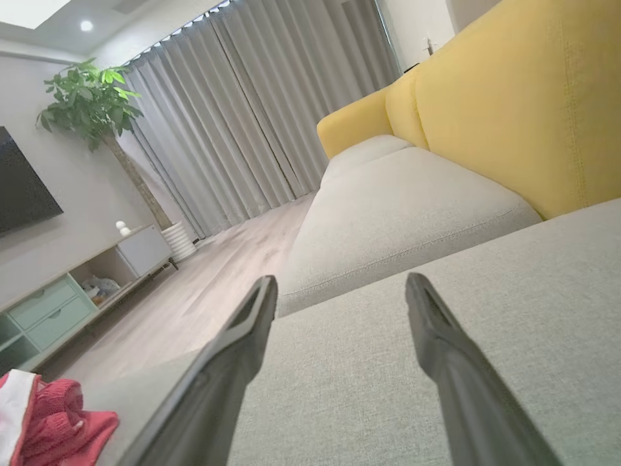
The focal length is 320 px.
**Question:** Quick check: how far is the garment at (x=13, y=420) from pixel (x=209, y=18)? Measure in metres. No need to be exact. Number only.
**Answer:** 3.9

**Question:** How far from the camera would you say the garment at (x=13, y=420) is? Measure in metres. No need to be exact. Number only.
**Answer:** 0.3

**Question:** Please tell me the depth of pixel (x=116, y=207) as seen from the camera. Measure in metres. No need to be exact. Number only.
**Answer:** 3.2

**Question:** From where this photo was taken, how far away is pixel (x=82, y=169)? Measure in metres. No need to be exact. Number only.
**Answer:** 3.0

